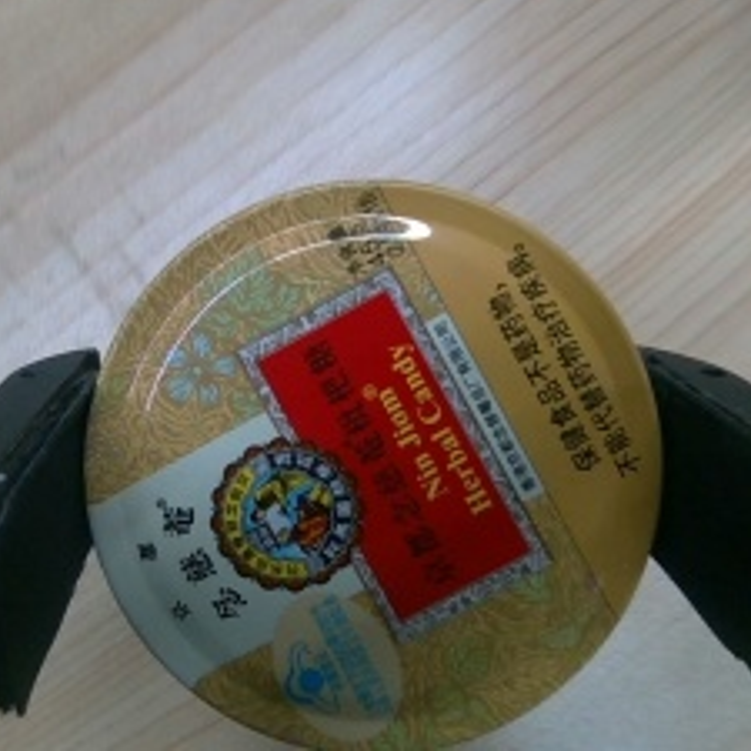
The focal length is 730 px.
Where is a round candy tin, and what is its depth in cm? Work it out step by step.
Pixel: (372, 452)
Edges: (88, 463), (659, 463)
Span in the image = 659 - 88 = 571 px
Real span: about 6.6 cm
Depth = focal length * real span / span in the image = 730 * 6.6 / 571 = 8.4 cm
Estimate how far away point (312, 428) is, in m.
0.082
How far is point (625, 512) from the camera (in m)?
0.082
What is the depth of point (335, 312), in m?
0.081
